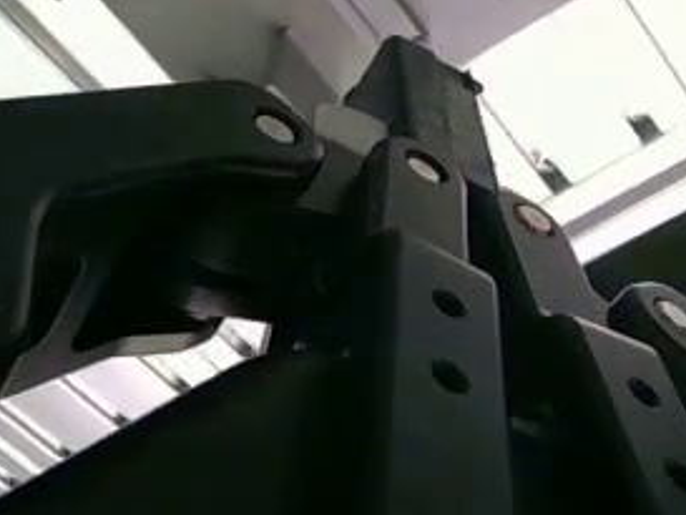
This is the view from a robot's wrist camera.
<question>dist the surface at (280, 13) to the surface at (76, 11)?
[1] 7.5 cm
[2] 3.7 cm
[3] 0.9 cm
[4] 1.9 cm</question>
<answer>1</answer>
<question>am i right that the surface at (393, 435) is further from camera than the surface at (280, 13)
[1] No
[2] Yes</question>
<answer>1</answer>
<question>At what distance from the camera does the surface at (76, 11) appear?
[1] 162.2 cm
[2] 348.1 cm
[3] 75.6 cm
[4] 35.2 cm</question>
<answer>4</answer>
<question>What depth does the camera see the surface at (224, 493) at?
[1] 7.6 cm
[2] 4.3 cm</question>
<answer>1</answer>
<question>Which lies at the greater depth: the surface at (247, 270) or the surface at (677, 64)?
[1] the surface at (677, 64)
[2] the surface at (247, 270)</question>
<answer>1</answer>
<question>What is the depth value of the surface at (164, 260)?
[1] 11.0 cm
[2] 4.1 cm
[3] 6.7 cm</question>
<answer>1</answer>
